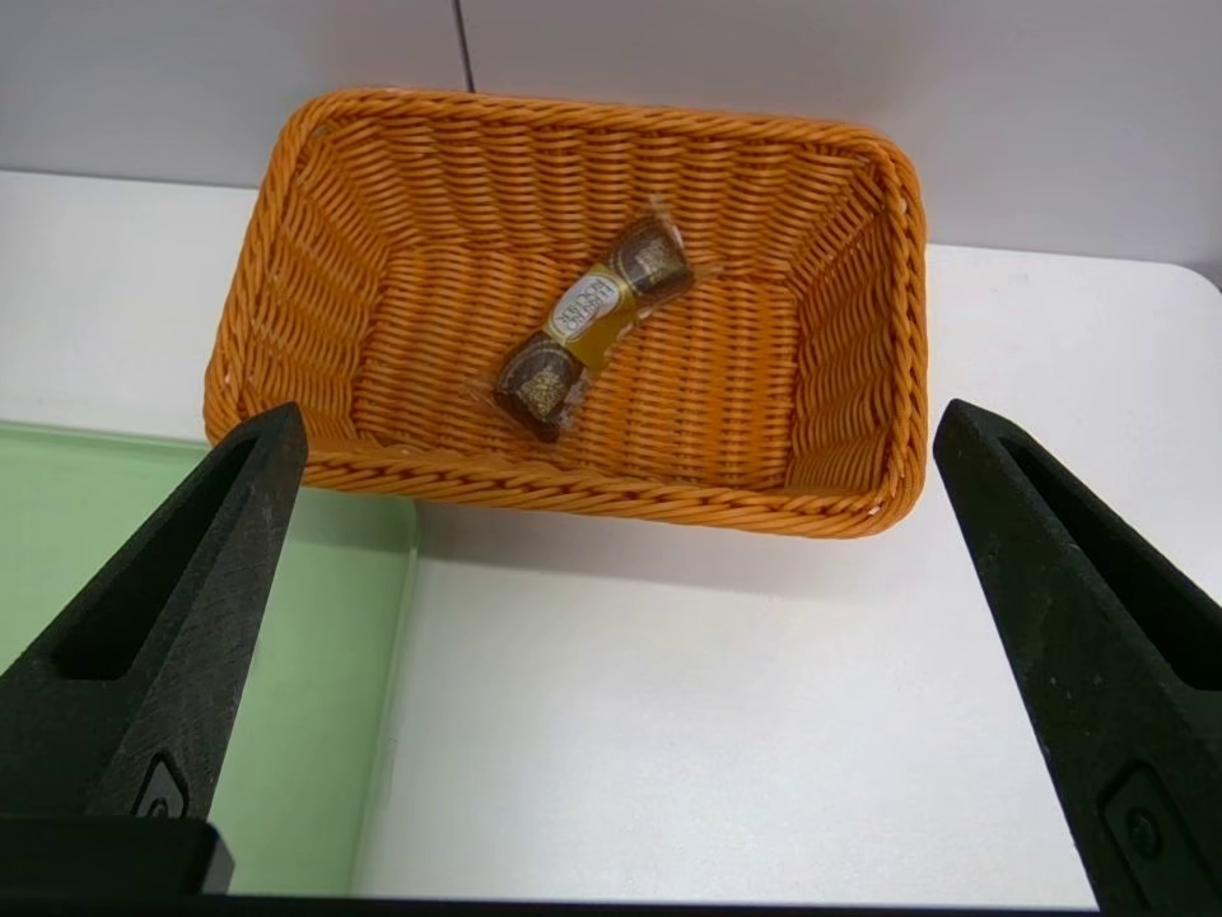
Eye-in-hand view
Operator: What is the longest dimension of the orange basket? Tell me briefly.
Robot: Around 30 cm long.
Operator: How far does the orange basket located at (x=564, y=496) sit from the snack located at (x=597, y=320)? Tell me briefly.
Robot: Just about 11 cm.
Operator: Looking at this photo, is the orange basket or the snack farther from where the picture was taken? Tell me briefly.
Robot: Looks like the snack.
